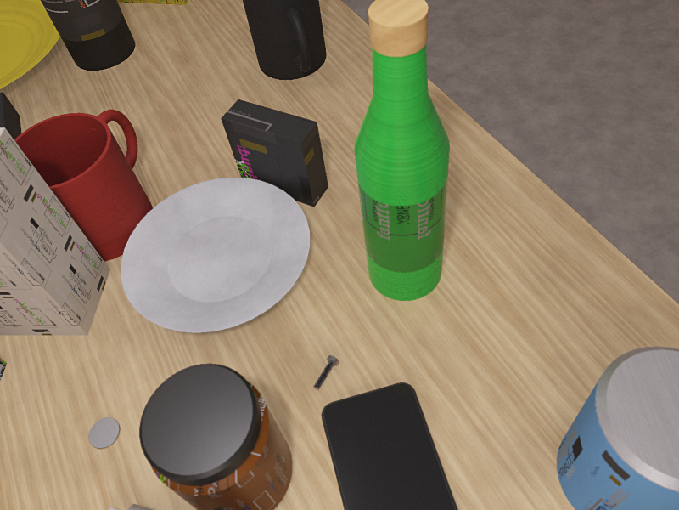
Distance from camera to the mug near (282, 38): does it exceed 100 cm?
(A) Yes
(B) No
(B)
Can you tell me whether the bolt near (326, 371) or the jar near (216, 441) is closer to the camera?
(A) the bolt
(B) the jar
(B)
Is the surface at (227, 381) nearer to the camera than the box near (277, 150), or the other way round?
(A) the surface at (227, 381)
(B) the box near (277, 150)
(A)
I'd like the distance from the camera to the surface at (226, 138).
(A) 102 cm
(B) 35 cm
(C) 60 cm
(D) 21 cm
(C)
